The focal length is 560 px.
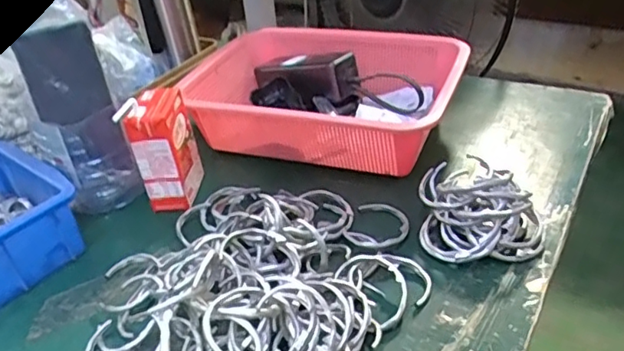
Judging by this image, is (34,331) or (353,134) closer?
(34,331)

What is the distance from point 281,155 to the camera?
1.976 ft

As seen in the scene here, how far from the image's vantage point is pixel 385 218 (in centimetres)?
52.5

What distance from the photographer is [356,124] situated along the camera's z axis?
0.51m

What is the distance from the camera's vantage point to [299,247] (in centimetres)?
47.8

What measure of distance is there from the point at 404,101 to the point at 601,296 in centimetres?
100.1

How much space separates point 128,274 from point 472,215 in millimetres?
301

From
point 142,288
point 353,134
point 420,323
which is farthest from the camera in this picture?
point 353,134

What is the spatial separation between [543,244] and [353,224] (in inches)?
6.47

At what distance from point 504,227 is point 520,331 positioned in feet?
0.32

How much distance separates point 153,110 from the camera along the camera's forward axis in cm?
52.3

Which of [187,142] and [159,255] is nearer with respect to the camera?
[159,255]

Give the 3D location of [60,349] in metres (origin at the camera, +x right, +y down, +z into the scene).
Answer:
(-0.193, 0.134, 0.432)

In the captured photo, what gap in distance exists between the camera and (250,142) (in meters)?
0.60

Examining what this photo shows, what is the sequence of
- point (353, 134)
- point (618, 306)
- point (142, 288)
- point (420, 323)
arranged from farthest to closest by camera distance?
point (618, 306) > point (353, 134) > point (142, 288) > point (420, 323)

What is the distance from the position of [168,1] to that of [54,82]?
22.4 centimetres

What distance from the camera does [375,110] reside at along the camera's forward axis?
624 mm

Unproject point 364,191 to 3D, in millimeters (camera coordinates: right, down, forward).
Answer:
(54, 16, 585)

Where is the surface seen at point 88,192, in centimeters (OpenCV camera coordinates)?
(-23.1, 1.8, 58.2)

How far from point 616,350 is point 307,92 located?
39.51 inches

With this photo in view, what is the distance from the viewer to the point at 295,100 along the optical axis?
646 mm

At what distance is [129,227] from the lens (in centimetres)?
55.5
